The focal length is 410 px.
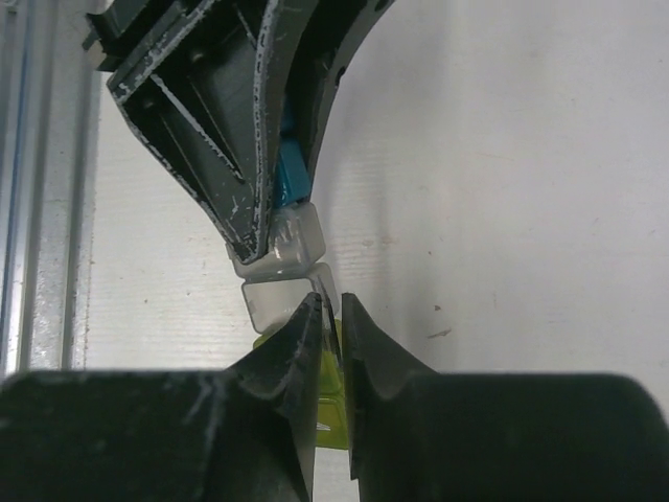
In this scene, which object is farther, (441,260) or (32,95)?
(32,95)

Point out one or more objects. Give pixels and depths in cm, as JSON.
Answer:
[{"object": "grey cells", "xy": [275, 300], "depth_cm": 17.4}]

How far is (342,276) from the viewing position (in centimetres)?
26.4

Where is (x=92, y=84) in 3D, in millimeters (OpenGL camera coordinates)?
(-177, 123, -293)

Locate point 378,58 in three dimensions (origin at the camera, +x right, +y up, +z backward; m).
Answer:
(0.030, 0.137, -0.283)

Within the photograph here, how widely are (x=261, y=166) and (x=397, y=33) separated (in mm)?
194

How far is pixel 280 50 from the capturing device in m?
0.13

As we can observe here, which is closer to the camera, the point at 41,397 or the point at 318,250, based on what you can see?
the point at 41,397

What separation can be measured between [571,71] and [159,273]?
0.31m

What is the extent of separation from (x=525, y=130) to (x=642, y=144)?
0.08 meters

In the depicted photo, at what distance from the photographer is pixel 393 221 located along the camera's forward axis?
0.27 meters

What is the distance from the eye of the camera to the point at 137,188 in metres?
0.28

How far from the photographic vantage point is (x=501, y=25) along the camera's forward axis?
282 mm

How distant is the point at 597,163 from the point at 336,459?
25.5cm

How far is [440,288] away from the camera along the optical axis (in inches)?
10.25

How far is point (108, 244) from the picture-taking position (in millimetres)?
274

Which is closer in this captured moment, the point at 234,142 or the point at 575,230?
the point at 234,142

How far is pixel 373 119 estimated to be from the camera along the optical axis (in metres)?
0.28
